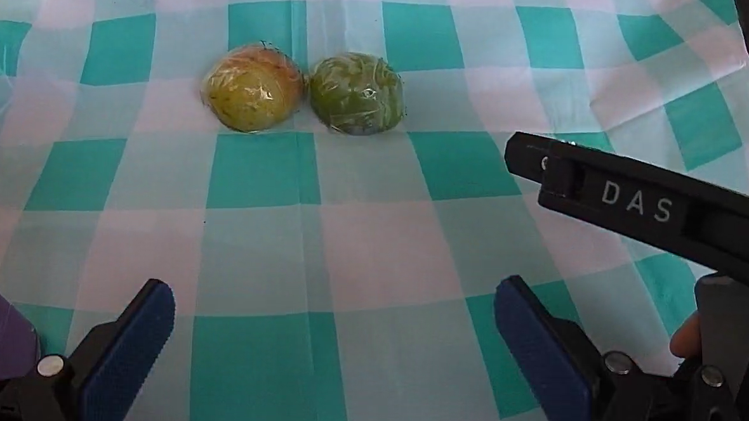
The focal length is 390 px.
110 millimetres wide hole, the yellow-green fruit seen at [254, 89] pass or not
Yes or no? yes
Camera-to-yellow-green fruit seen at [254, 89] range? ~217 millimetres
